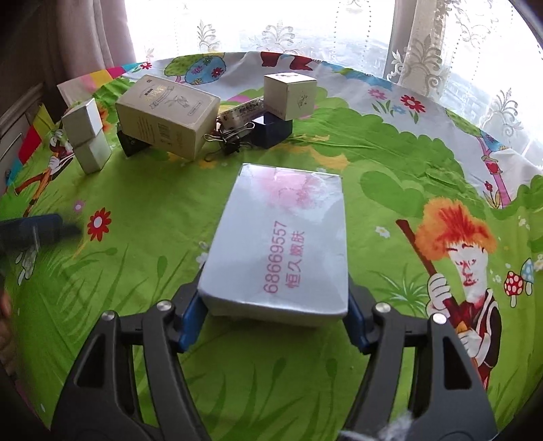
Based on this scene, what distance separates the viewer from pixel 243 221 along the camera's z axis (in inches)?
4.10

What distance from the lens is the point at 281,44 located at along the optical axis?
1.005ft

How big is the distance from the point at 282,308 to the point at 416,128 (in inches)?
11.45

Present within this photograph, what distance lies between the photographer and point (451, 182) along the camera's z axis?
7.00 inches

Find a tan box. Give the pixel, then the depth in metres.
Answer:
(166,115), 0.150 metres

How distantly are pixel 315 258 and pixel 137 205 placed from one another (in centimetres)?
15.9

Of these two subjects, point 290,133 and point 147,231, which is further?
point 290,133

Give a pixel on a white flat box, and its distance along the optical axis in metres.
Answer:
[282,237], 0.099 metres

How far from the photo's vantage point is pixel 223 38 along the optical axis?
1.055 ft

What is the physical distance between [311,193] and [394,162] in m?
0.142

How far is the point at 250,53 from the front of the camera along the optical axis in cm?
31.6

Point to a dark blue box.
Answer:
(272,131)

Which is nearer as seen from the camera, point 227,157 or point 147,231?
point 147,231

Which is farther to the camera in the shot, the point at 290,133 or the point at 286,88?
the point at 290,133

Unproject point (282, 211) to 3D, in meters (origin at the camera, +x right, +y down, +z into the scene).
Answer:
(0.005, 0.000, 0.108)

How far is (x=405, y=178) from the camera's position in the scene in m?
0.182

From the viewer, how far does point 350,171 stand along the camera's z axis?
0.187 meters

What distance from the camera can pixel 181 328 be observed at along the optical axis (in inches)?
2.66

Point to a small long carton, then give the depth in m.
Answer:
[243,110], 0.198 m

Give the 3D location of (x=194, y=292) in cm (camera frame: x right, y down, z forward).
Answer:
(-3.6, 3.7, 8.6)

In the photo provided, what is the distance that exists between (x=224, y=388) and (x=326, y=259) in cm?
8.9

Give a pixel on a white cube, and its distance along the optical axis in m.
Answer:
(290, 92), 0.172 m
